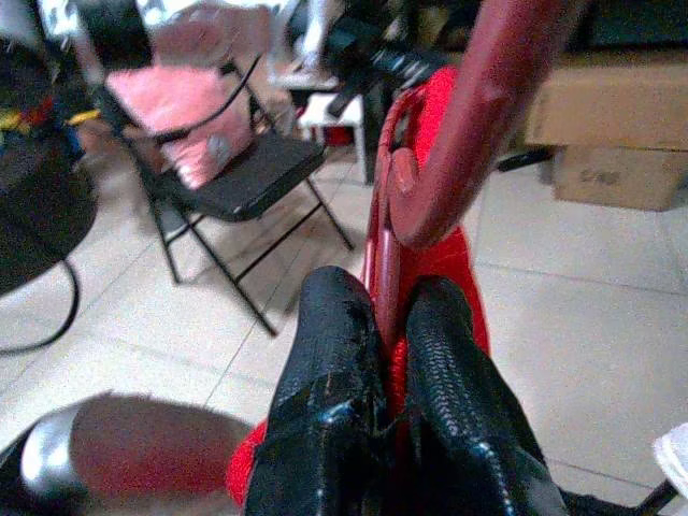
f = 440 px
Tell me the distance between the camera and the point at 32,486. No need to be exact. -> Around 261 millimetres.
How long would a straight line from the point at 116,71 to the point at 32,486 be? No need to be exact. -> Around 281 millimetres.
Is the point at 194,162 more than 2700 millimetres from where the picture was taken? -> No.
Distance from camera to the point at 33,492 minus distance to the point at 358,355: what is it? No need to be exact. -> Around 196 millimetres.
What distance is the point at 402,402 from the camera at? No need to be exact. -> Around 66 millimetres.
